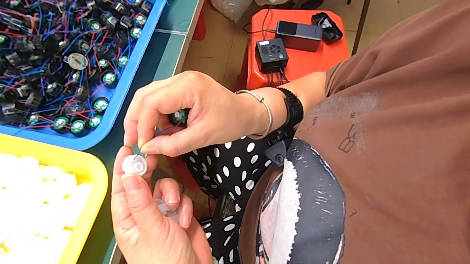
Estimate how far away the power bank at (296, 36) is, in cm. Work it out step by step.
Endpoints: (275, 33), (321, 39)
True span ≈ 13.6 cm
Span in pixels = sqrt((321 - 275)^2 + (39 - 33)^2) = 46 px
Focal length ≈ 220 px
Depth = focal length * true span / span in pixels = 220 * 13.6 / 46 = 65.0 cm
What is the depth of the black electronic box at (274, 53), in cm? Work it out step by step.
Endpoints: (272, 39), (271, 72)
True span ≈ 9.4 cm
Span in pixels = sqrt((272 - 271)^2 + (72 - 39)^2) = 33 px
Depth = focal length * true span / span in pixels = 220 * 9.4 / 33 = 62.7 cm
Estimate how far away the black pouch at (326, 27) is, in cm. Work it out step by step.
Endpoints: (316, 13), (336, 41)
True span ≈ 10.5 cm
Span in pixels = sqrt((336 - 316)^2 + (41 - 13)^2) = 34 px
Depth = focal length * true span / span in pixels = 220 * 10.5 / 34 = 67.9 cm
